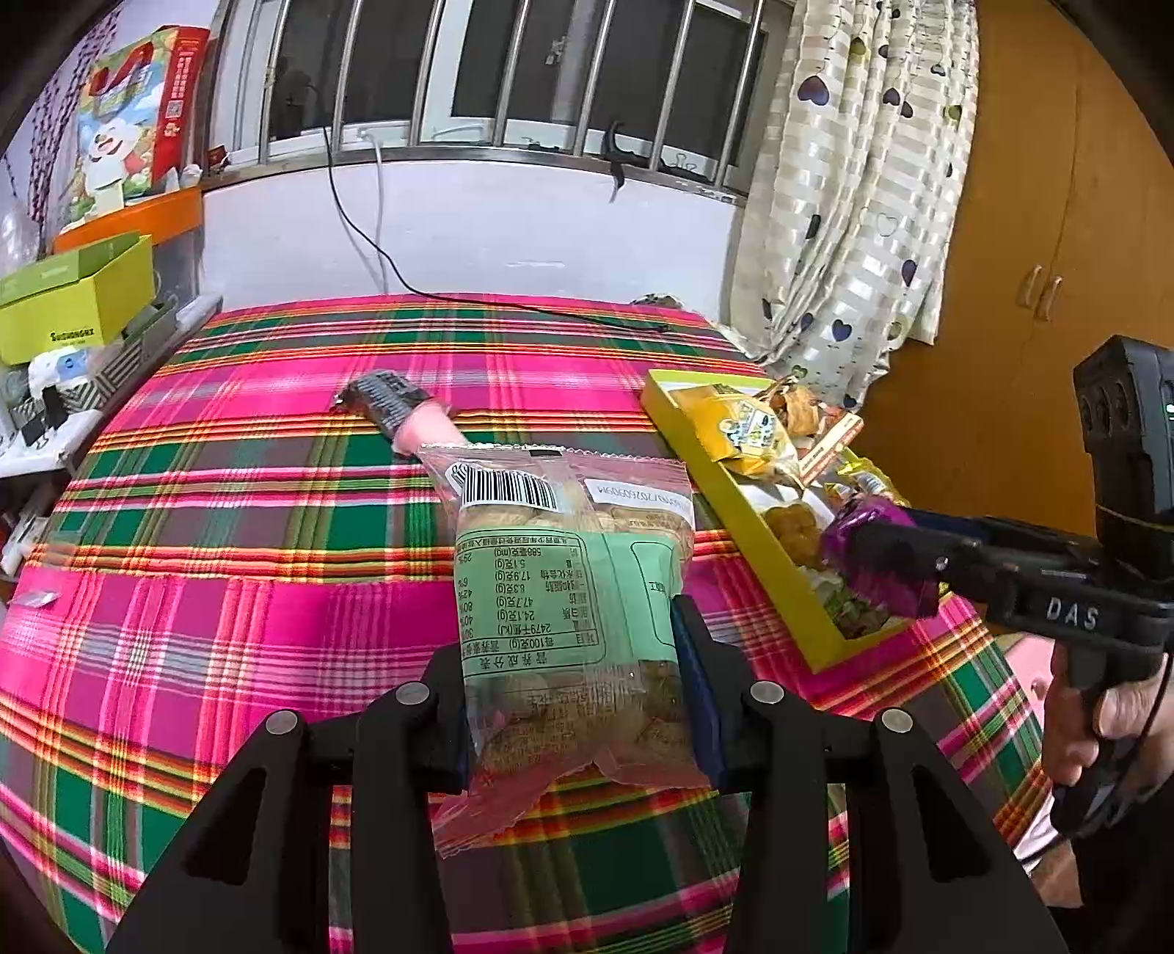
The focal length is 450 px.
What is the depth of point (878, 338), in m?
0.810
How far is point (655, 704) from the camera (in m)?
0.088
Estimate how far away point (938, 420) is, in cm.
78.6
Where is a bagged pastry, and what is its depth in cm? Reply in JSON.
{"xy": [572, 544], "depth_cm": 10.0}
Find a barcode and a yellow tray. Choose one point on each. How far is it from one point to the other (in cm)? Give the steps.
Barcode: pixel (478, 485), depth ≈ 10.4 cm
Yellow tray: pixel (817, 637), depth ≈ 21.2 cm
Difference in the image plane ≈ 17.1 cm
Depth difference = 21.2 - 10.4 = 10.8 cm
Straight-line distance = sqrt(difference in the image plane^2 + depth difference^2) = sqrt(17.1^2 + 10.8^2) = 20.2 cm
